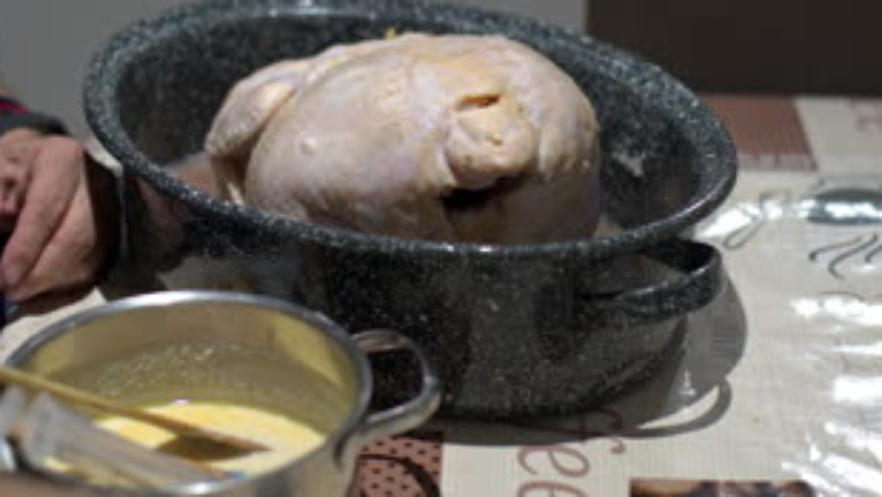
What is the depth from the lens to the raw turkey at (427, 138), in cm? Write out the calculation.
Opposite edges: (204, 138), (598, 138)
True size across the view ≈ 22.2 cm
Size in pixels = 598 - 204 = 394 px
Focal length ≈ 1440 px
Distance = focal length · true size / size in pixels = 1440 · 22.2 / 394 = 81.1 cm
